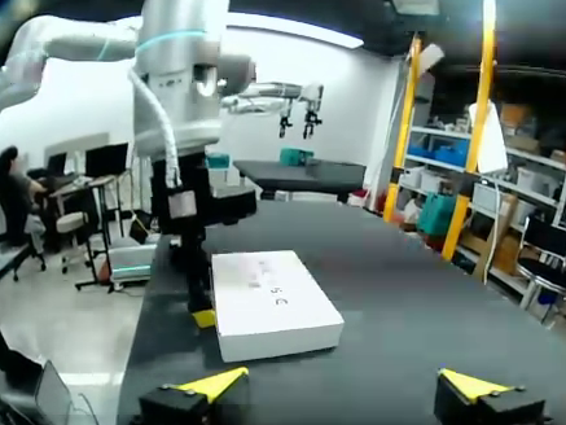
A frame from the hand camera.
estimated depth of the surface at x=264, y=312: 0.290 m
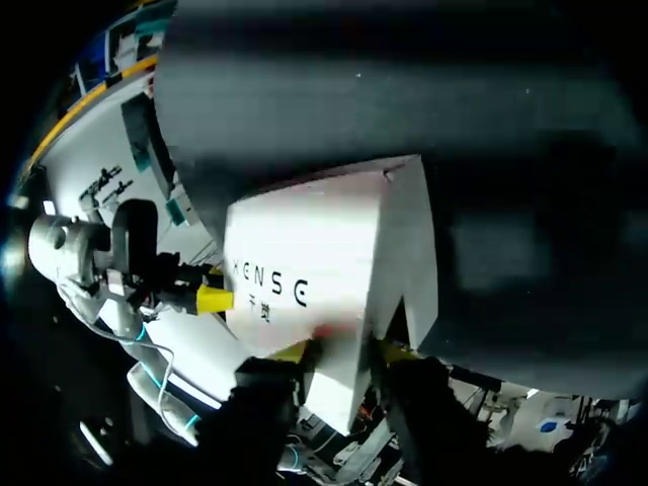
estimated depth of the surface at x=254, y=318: 0.164 m
